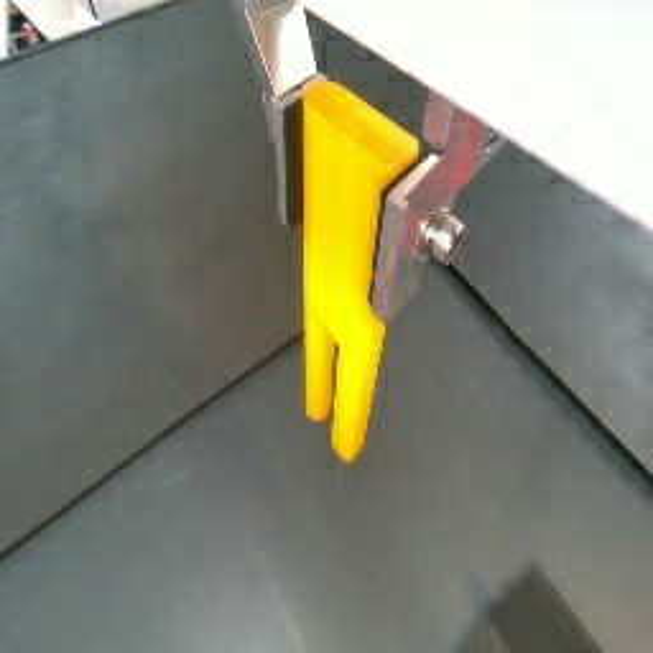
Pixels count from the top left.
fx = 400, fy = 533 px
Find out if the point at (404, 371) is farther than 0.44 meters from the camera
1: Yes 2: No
2
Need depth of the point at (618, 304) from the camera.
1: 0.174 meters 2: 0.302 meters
2
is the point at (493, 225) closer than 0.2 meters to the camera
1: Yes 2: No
2
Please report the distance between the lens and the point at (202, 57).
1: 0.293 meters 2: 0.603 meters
1
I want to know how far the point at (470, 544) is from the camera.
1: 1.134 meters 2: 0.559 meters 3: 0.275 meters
3
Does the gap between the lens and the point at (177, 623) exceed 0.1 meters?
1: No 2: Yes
2
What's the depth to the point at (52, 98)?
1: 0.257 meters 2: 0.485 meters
1
